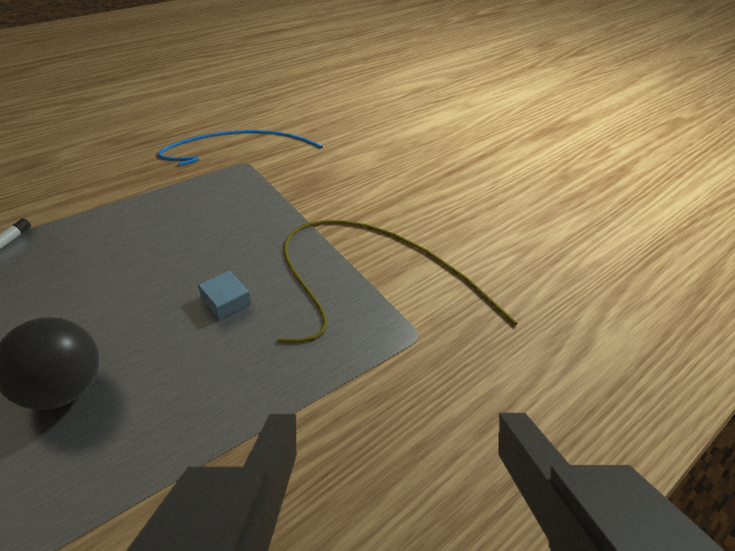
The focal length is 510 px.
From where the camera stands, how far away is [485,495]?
0.327m

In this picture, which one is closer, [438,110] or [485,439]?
[485,439]

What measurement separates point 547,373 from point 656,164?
383mm

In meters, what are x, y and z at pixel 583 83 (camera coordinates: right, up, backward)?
(0.338, 0.300, -0.801)

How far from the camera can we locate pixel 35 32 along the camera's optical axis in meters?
0.850

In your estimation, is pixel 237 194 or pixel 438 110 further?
pixel 438 110

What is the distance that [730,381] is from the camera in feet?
1.313

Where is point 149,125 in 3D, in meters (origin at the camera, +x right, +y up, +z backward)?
(-0.274, 0.189, -0.646)

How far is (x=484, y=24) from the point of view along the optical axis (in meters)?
0.978

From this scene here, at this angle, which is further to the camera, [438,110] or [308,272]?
[438,110]

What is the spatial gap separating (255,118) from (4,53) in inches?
17.55

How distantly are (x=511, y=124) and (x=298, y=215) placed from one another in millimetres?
343

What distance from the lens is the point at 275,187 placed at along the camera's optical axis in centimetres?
56.1

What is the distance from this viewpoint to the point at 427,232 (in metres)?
0.517

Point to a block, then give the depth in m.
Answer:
(224, 294), 0.420 m

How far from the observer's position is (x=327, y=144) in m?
0.633

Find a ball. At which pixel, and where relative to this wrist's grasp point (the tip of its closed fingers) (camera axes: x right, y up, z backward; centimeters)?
(47, 363), offset (-20.9, -0.6, -16.0)

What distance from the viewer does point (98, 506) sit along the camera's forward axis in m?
0.311

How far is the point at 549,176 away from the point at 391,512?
436mm
